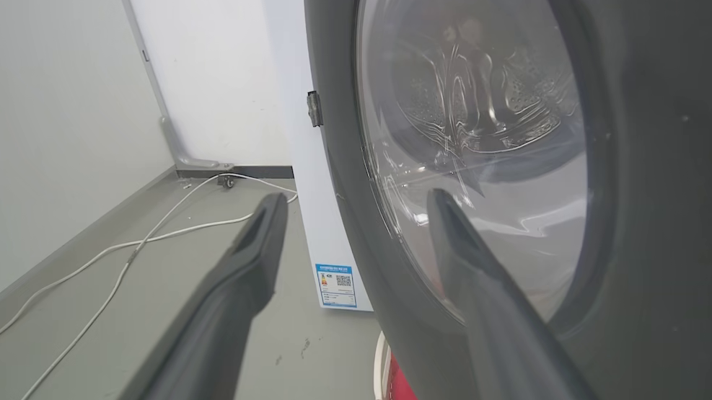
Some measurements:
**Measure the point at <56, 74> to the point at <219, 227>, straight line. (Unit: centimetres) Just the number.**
56.0

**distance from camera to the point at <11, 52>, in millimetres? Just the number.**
758

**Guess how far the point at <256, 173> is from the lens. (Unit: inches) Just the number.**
51.4

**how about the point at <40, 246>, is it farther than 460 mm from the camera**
yes

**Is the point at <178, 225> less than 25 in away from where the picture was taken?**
no

